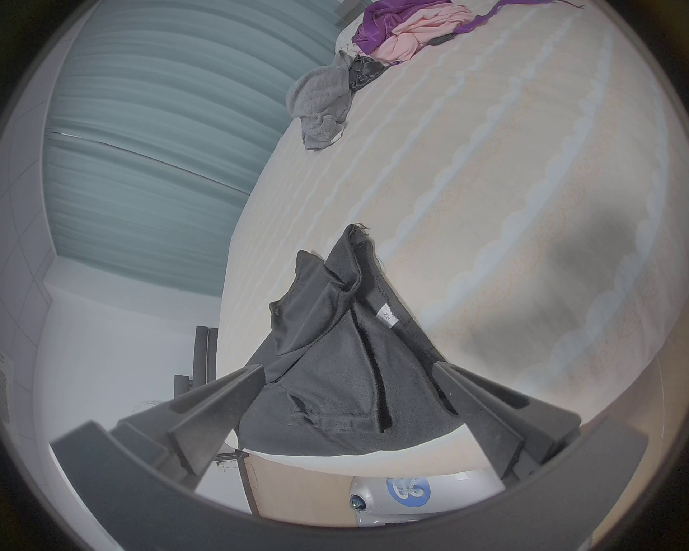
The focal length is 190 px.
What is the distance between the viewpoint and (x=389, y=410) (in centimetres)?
12.1

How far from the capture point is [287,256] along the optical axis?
0.345 m

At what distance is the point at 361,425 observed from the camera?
131 millimetres

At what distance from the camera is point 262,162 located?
4.300 feet

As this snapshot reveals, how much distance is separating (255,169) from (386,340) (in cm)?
170.6

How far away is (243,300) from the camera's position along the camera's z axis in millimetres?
555

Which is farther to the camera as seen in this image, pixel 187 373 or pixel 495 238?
pixel 187 373

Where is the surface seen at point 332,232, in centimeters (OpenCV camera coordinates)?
(-1.6, -5.9, 25.1)

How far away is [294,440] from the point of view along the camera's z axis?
0.651 ft

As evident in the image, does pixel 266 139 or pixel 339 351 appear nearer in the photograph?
pixel 339 351

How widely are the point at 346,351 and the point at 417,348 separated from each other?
0.070m

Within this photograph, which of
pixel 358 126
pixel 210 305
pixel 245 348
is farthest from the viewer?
pixel 210 305

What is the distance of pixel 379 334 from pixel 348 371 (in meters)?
0.050

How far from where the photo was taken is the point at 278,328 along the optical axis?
275 mm

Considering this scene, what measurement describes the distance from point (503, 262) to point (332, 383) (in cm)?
17.8

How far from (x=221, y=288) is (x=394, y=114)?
8.912 ft

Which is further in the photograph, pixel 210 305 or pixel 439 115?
pixel 210 305

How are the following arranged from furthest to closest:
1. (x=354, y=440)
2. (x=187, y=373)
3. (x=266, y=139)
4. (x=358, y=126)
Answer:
(x=187, y=373), (x=266, y=139), (x=358, y=126), (x=354, y=440)

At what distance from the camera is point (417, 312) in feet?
0.455

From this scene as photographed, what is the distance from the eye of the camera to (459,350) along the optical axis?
0.352 feet

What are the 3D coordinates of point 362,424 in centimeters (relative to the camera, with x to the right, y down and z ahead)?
(1.5, 12.5, 13.1)

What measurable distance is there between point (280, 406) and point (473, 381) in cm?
27.3

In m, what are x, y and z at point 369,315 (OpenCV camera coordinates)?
(0.022, 0.035, 0.160)
